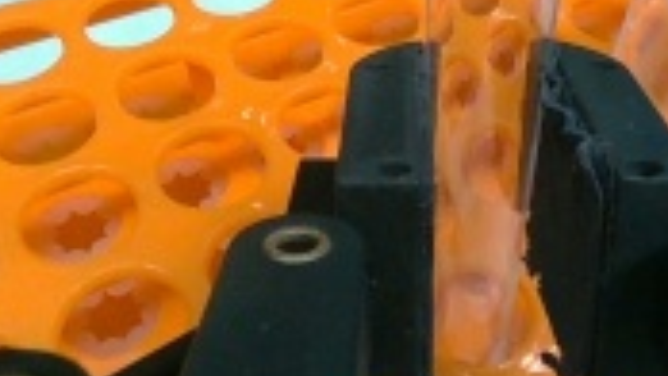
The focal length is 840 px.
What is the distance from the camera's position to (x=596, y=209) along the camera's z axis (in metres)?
0.073

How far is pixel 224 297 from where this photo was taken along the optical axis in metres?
0.066

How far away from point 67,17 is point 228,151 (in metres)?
0.050

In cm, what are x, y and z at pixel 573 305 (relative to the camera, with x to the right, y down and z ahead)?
(2.3, 1.1, 8.1)

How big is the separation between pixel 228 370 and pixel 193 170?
0.092m

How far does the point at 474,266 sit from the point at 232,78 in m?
0.081

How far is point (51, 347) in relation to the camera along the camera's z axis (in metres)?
0.123

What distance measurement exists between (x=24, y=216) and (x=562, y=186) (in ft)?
0.303

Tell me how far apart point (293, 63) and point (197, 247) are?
0.050 metres

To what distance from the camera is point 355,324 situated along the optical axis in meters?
0.063

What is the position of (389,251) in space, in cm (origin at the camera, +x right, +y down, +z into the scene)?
(0.5, 0.6, 7.8)

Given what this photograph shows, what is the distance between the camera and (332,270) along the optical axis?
0.069 meters

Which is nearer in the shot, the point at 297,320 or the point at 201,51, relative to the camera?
the point at 297,320

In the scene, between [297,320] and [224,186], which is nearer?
[297,320]

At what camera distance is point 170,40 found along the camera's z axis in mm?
165

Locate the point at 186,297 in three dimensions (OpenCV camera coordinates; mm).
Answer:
(-21, 16, 126)

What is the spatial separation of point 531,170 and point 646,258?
0.015 meters

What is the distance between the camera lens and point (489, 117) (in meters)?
0.079

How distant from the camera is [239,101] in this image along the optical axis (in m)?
0.154

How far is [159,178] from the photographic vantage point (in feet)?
0.471
